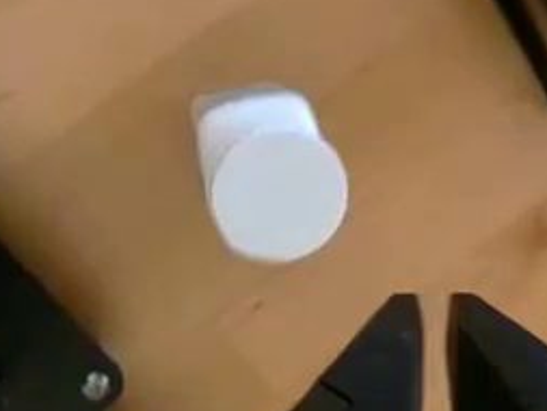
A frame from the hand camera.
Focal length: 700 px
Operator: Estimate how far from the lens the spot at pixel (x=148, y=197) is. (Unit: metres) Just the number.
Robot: 0.284
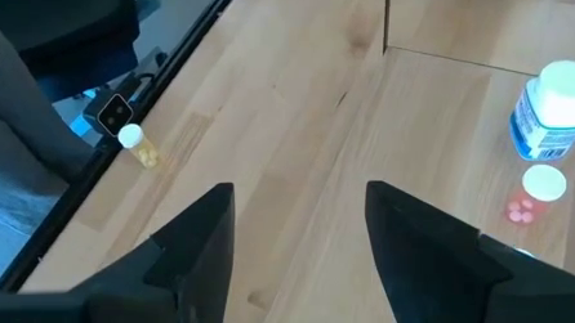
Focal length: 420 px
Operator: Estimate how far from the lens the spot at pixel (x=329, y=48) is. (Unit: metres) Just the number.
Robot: 0.551
